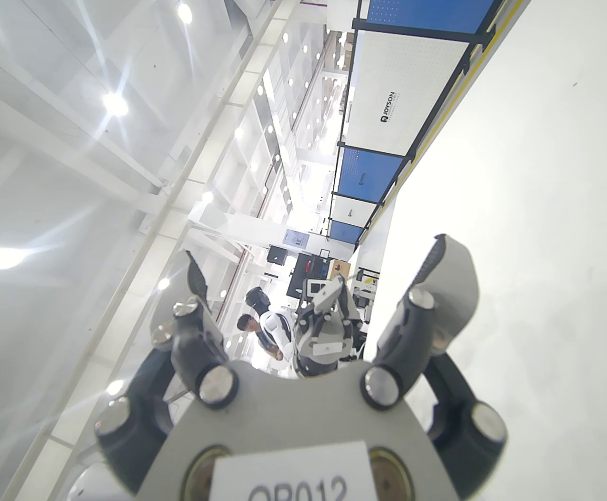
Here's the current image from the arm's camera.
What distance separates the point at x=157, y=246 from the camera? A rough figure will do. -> 574 cm
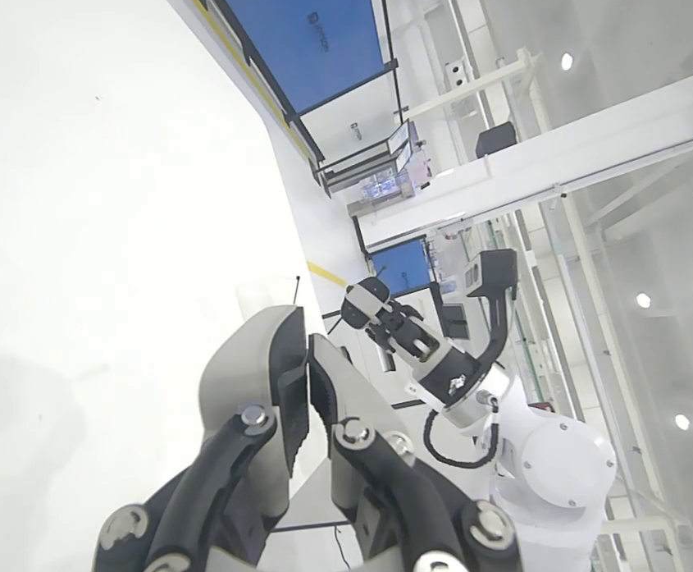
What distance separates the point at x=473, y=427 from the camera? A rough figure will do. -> 33 cm
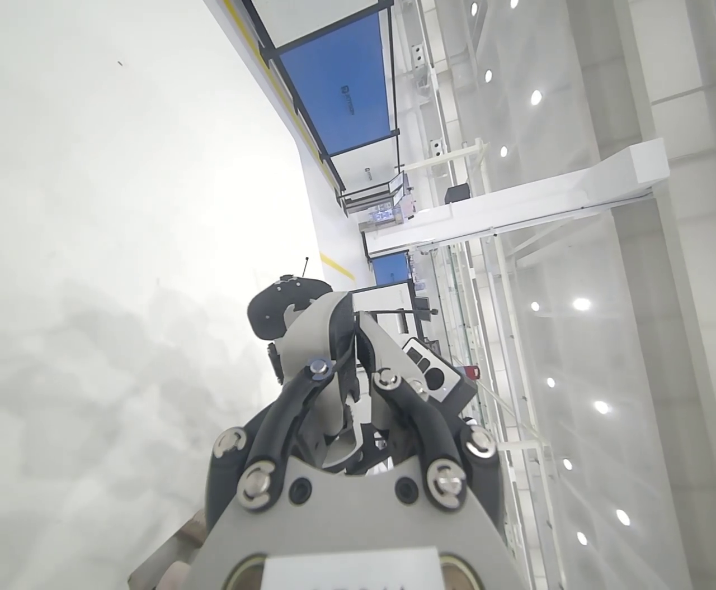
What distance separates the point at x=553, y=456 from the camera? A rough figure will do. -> 342 cm
